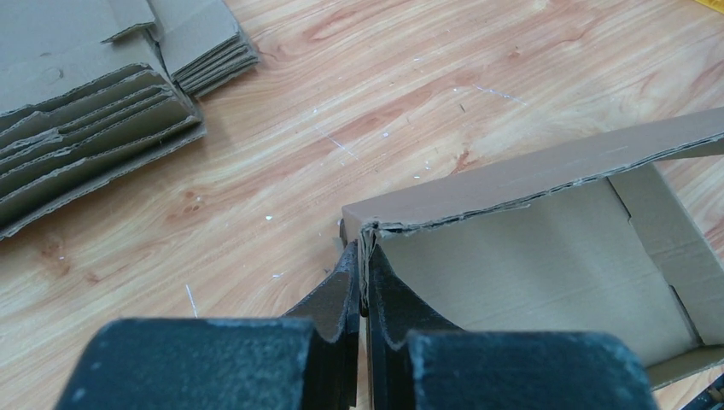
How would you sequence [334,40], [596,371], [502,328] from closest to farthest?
1. [596,371]
2. [502,328]
3. [334,40]

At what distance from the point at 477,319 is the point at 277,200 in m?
0.153

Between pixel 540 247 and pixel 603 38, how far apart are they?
0.205 metres

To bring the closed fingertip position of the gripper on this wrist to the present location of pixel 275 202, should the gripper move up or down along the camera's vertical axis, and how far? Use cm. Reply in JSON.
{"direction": "up", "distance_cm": 2.1}

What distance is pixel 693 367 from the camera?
0.713ft

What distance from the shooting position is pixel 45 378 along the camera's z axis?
21.4cm

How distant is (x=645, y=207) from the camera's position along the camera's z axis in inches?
9.66

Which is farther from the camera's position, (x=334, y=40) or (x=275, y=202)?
(x=334, y=40)

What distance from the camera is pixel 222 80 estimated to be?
264 millimetres

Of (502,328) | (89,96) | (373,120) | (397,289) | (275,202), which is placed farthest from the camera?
(373,120)

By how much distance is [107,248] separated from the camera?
0.786 ft

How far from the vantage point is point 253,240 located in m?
0.245

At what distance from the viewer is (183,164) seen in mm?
261

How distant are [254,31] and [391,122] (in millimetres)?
139

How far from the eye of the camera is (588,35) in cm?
31.3

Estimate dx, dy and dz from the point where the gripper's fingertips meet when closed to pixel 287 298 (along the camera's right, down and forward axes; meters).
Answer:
(-0.050, 0.040, 0.085)

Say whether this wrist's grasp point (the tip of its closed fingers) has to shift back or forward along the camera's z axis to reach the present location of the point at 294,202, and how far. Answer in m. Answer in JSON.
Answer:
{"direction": "forward", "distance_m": 0.106}

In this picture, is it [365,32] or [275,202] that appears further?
[365,32]

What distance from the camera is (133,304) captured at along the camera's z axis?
0.752ft

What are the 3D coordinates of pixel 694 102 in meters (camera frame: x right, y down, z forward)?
(0.264, -0.085, 0.295)

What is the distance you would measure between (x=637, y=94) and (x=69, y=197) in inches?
15.91

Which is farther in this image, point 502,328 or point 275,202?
point 275,202

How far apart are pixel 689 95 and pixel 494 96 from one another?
0.533 ft

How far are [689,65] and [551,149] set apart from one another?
0.187 metres

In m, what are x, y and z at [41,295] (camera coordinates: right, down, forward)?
(-0.205, 0.055, 0.229)

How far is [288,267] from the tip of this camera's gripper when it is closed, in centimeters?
10.6

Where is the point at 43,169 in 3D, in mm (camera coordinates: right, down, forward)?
(-171, -20, 192)
